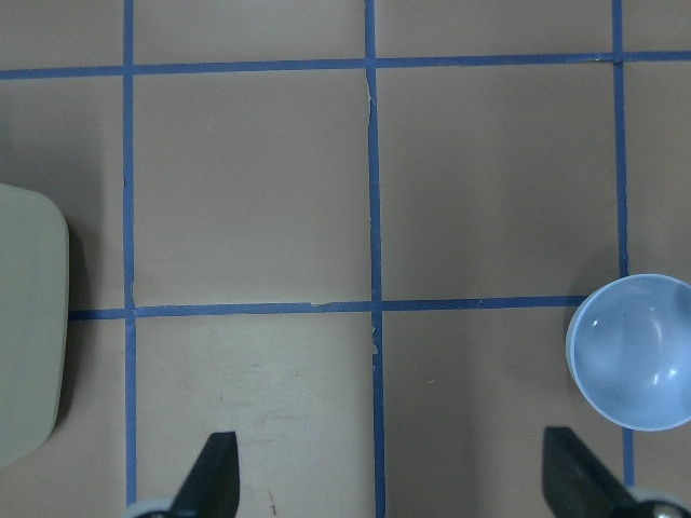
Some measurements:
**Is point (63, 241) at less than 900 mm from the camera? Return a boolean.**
true

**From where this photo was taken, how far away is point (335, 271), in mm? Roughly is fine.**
495 mm

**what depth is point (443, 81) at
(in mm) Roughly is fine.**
499 mm

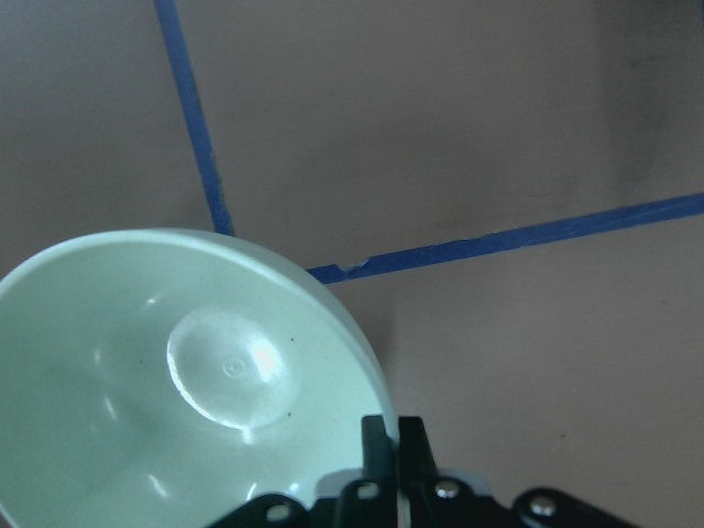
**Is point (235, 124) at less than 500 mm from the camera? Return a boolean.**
true

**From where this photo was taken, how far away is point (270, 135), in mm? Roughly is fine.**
254 mm

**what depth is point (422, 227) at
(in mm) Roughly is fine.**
254 mm

